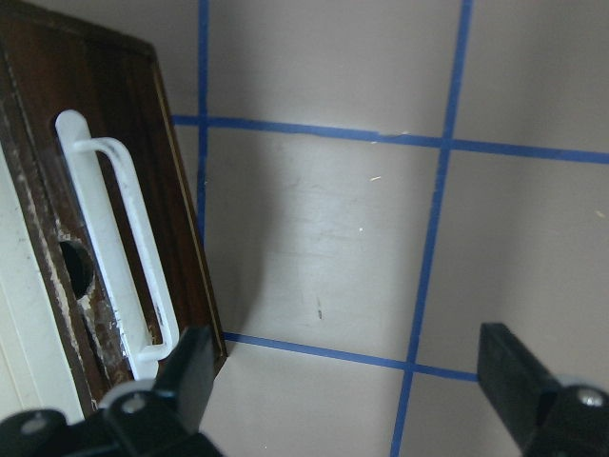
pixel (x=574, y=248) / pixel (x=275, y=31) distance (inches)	13
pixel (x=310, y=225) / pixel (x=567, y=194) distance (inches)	9
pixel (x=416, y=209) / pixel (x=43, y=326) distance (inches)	12
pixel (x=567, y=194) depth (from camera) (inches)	16
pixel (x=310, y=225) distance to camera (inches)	18
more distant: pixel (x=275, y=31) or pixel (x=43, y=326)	pixel (x=275, y=31)
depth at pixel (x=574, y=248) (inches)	16
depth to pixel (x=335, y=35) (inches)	16
